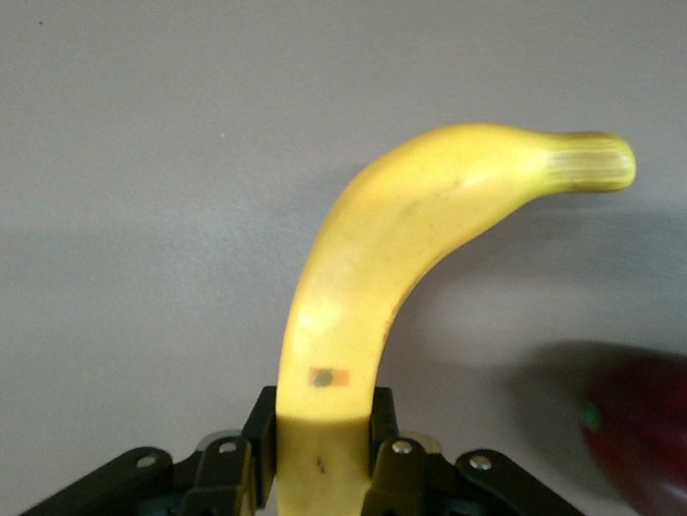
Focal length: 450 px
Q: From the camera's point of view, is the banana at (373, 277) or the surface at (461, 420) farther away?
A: Between the surface at (461, 420) and the banana at (373, 277), the one lying at greater depth is the surface at (461, 420).
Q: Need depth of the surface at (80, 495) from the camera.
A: Seen from the camera, the surface at (80, 495) lies at a depth of 97 mm.
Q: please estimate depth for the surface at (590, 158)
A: The surface at (590, 158) lies at roughly 128 mm from the camera.
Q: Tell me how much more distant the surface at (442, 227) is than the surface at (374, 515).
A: Measured from the camera, the surface at (442, 227) sits behind the surface at (374, 515) by 40 mm.
